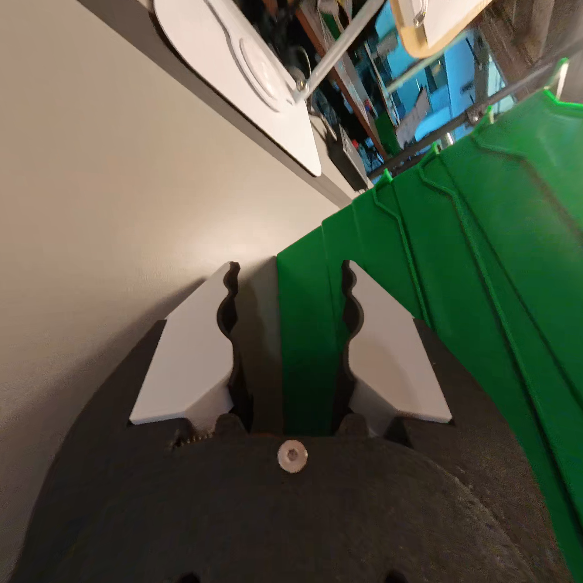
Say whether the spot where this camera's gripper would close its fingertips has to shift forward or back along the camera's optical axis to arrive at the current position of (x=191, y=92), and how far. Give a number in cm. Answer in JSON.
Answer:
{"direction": "forward", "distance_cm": 3.0}

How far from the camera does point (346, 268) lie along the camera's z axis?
0.129 metres

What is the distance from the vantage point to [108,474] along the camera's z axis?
0.168 feet

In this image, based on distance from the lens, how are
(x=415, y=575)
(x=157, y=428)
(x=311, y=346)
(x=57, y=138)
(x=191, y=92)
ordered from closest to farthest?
(x=415, y=575) → (x=157, y=428) → (x=57, y=138) → (x=311, y=346) → (x=191, y=92)

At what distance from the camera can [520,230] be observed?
0.098 metres

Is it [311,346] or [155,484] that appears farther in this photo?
[311,346]

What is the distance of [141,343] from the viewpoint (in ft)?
0.268

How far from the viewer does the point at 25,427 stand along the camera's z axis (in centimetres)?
7.7

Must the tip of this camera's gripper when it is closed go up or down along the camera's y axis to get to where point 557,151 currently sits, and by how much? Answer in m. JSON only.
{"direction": "up", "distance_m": 0.037}

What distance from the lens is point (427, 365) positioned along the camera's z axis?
7.4 centimetres

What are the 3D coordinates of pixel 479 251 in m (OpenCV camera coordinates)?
(0.082, -0.017, 0.107)

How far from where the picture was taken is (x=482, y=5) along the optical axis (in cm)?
28.9

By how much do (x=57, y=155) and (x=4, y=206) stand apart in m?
0.033

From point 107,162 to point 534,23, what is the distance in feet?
26.356

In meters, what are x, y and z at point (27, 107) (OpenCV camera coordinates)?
(-0.109, -0.076, 0.101)

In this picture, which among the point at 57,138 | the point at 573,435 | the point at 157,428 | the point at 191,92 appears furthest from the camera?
the point at 191,92

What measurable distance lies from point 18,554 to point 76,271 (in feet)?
0.289

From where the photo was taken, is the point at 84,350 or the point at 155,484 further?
the point at 84,350

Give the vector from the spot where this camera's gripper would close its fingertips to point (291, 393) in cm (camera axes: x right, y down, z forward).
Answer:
(-0.1, 8.3, 1.0)

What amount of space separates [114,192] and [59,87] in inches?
1.98

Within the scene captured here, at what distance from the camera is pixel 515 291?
97 millimetres

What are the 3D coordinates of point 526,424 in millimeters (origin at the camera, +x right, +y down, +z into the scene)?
(84, 48, 88)

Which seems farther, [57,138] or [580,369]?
[57,138]

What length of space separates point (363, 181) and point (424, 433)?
1.551ft

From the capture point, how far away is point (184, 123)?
0.169 meters

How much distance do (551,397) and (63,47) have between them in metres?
0.256

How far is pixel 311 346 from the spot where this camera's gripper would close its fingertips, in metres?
0.054
